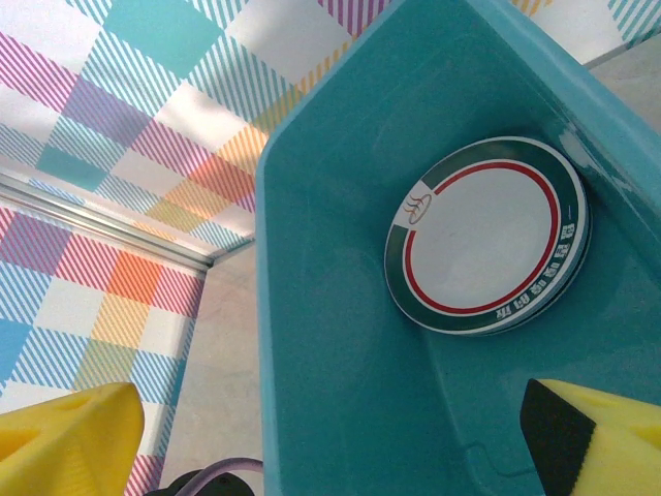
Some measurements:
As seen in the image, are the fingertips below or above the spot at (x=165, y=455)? above
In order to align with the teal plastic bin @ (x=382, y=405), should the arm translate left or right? right
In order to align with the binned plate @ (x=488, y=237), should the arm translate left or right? right
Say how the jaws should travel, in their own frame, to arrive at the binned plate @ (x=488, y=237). right: 13.8 cm, down: 7.3 cm and forward: 25.3 cm
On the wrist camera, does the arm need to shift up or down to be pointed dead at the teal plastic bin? down
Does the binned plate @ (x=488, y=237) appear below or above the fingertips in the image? above
